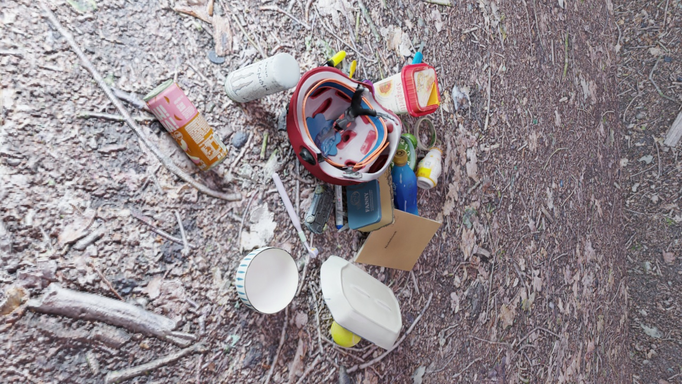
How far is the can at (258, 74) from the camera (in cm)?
83.4
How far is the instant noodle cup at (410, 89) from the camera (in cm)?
113.6
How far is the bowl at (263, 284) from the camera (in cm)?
87.0
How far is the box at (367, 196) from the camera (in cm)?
103.9
